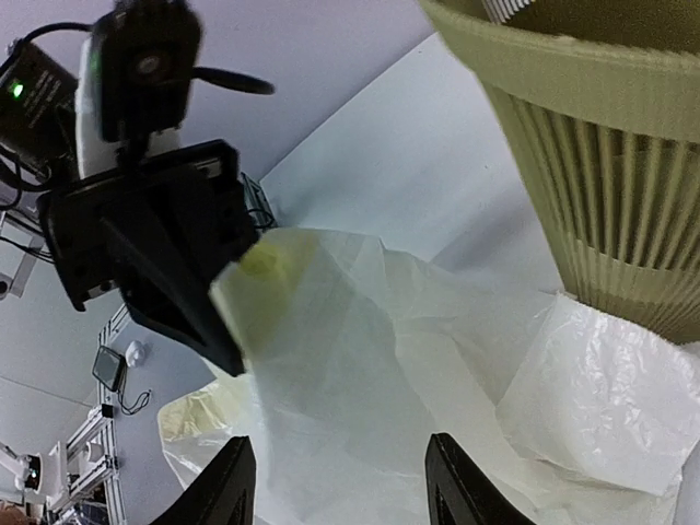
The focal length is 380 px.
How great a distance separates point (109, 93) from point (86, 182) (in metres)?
0.054

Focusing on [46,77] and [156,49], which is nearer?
[156,49]

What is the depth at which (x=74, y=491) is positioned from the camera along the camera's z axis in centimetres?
59.4

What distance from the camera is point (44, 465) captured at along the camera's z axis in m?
0.619

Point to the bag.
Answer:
(383, 373)

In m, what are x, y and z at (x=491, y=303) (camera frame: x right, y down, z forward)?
(0.142, 0.038, 0.338)

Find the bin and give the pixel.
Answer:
[591, 143]

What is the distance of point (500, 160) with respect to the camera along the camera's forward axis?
15.82 inches

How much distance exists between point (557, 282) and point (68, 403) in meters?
1.900

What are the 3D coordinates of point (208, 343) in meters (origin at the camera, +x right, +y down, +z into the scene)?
(-0.048, 0.029, 0.127)

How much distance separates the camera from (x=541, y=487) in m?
0.237

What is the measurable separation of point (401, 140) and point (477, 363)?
33.3 cm

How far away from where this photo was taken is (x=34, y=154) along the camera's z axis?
0.496 ft

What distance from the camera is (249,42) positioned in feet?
1.689

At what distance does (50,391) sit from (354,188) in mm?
1648

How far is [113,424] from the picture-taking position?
62.3 centimetres

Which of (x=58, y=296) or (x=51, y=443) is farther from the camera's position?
(x=51, y=443)

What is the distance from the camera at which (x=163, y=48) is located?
0.323 ft

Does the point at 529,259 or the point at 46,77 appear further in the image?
the point at 529,259
